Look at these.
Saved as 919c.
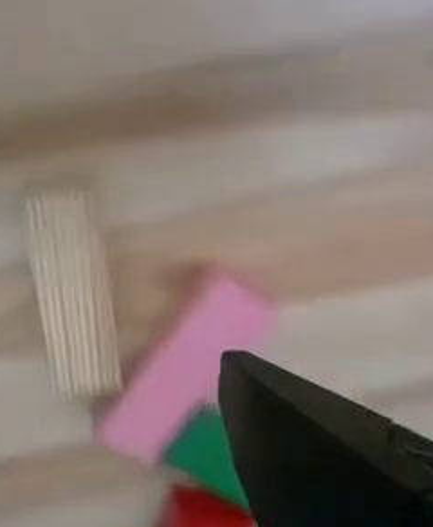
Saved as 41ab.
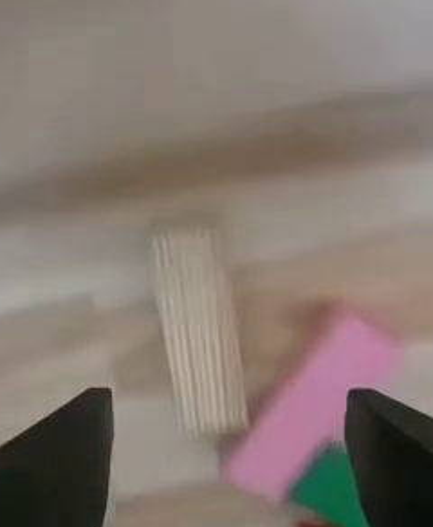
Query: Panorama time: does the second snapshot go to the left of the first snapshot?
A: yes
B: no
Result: A: yes
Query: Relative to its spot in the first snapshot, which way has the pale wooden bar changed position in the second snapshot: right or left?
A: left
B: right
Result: B: right
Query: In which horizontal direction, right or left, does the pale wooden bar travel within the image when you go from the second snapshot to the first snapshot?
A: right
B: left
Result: B: left
